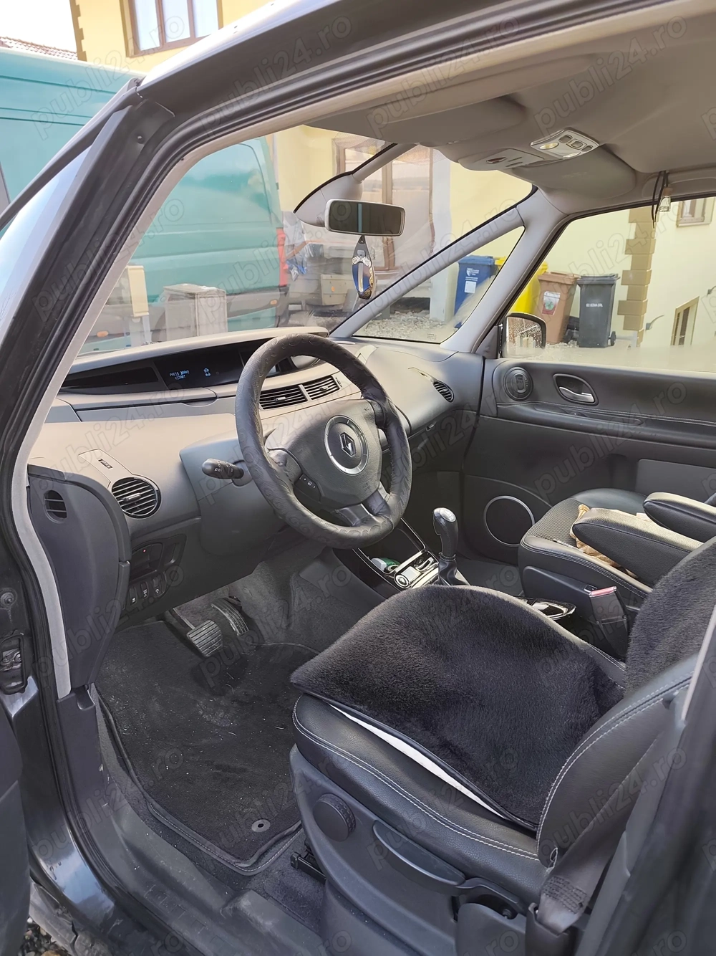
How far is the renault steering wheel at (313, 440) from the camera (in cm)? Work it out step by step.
Opposite edges: (323, 337), (323, 545)
Actual size ≈ 36.3 cm
Size in pixels = 545 − 337 = 208 px
Focal length ≈ 630 px
Depth = focal length × actual size / size in pixels = 630 × 36.3 / 208 = 109.9 cm
